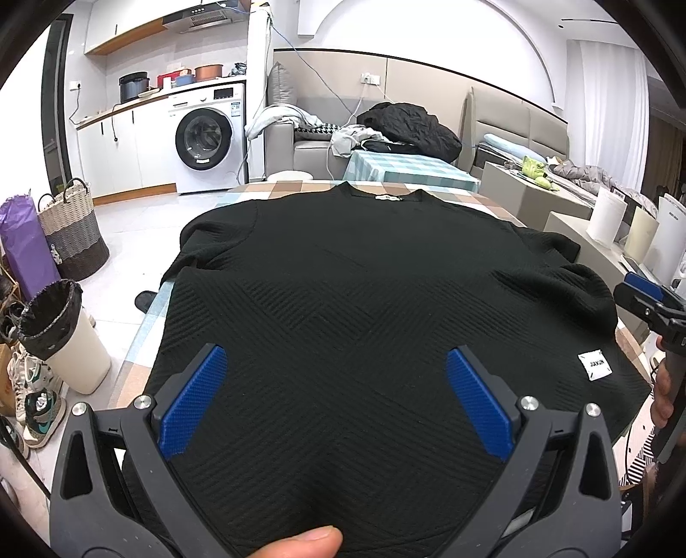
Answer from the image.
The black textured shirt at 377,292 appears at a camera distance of 0.36 m.
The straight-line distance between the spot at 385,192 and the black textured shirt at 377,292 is 0.47 m.
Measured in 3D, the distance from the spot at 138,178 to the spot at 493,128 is 4.13 m.
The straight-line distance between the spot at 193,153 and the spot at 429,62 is 2.70 m.
